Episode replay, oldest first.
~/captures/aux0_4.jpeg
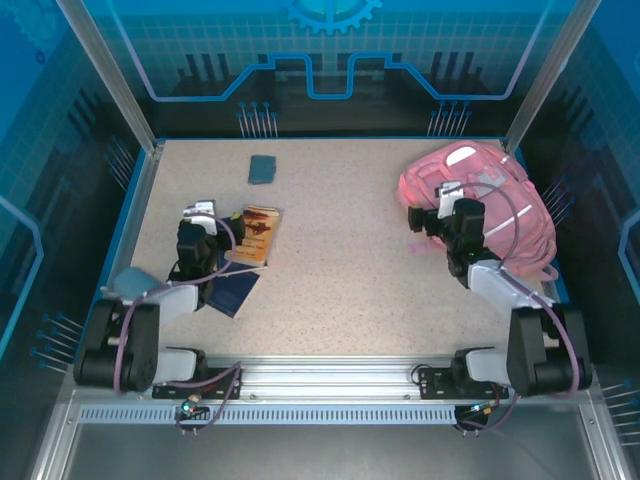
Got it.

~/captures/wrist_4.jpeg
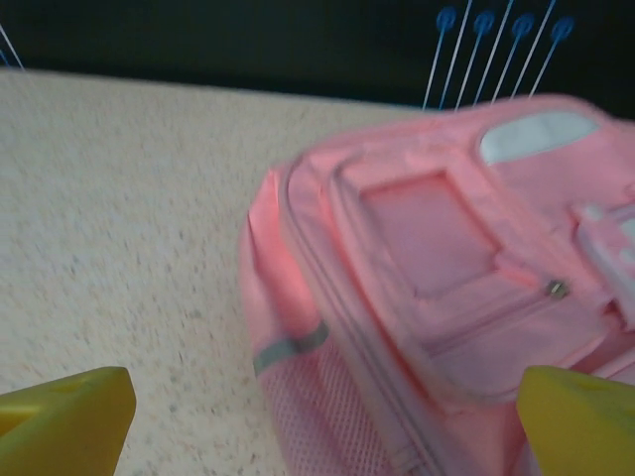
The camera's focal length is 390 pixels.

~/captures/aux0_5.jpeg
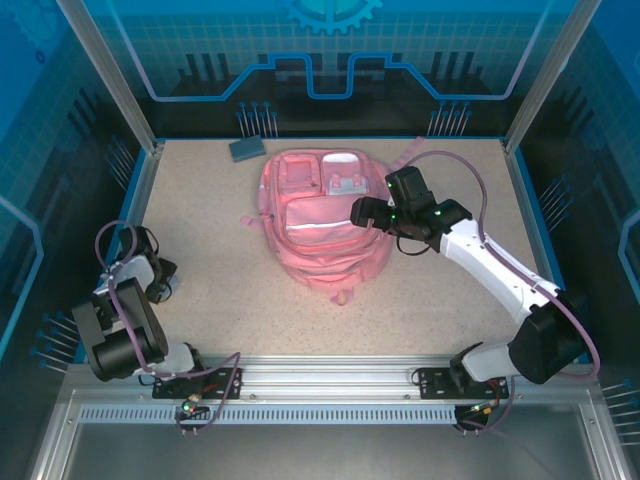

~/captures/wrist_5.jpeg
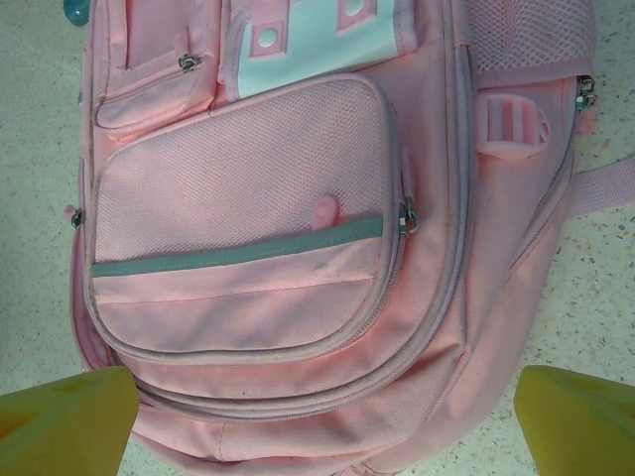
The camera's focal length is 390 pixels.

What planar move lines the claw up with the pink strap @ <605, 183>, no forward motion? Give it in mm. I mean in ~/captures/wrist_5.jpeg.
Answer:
right: 170, up: 1
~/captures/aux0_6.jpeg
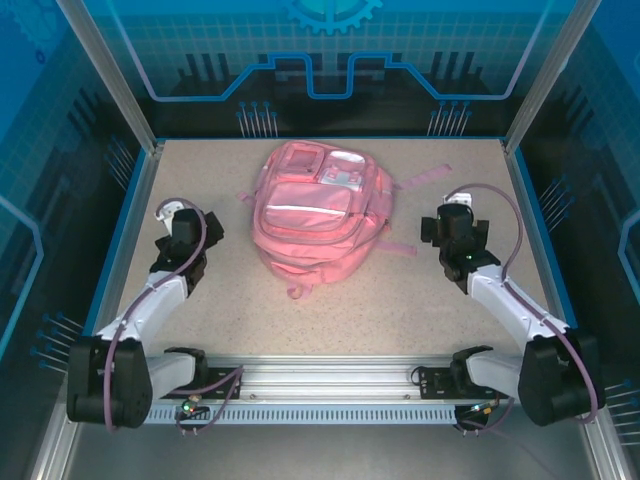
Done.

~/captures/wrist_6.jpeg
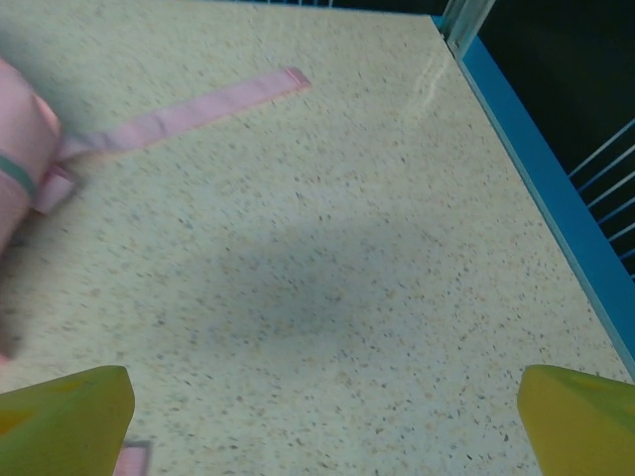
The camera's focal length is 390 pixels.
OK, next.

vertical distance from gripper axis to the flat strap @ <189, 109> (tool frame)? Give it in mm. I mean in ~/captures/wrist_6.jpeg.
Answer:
up: 29
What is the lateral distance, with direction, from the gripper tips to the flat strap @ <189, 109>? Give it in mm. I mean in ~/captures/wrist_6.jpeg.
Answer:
left: 110
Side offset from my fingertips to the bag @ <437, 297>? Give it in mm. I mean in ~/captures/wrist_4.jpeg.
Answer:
right: 60
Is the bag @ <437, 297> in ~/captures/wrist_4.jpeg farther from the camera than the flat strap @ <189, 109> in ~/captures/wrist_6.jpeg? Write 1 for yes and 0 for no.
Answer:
0
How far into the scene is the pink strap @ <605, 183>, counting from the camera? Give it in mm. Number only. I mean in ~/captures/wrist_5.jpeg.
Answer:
231
